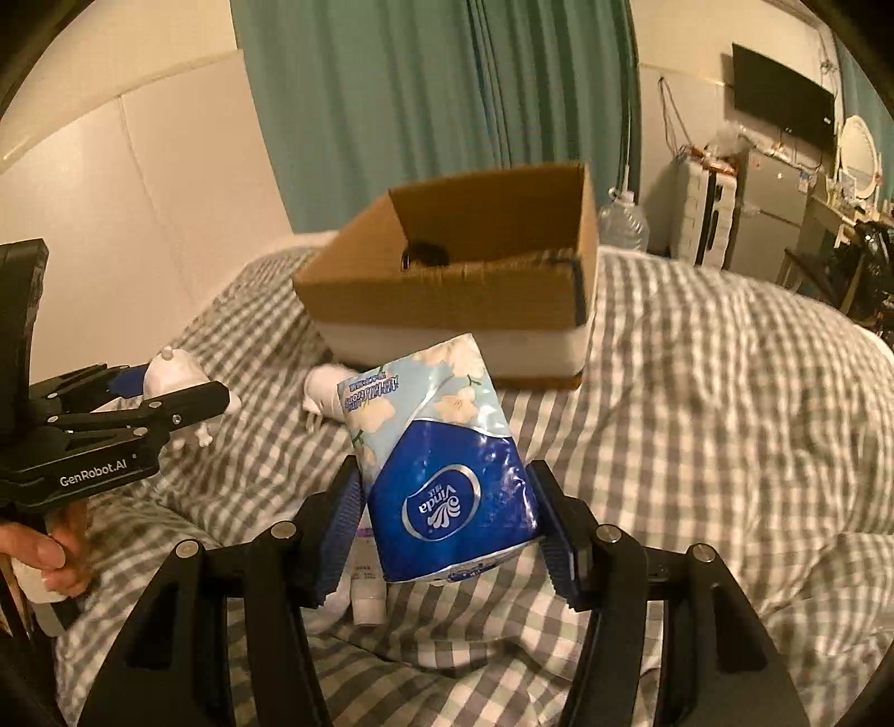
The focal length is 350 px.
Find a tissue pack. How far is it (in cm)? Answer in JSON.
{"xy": [451, 501], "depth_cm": 9.2}
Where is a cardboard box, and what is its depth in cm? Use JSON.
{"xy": [519, 236], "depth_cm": 34.2}
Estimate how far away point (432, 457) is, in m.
0.098
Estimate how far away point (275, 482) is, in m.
0.258
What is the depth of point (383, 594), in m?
0.171
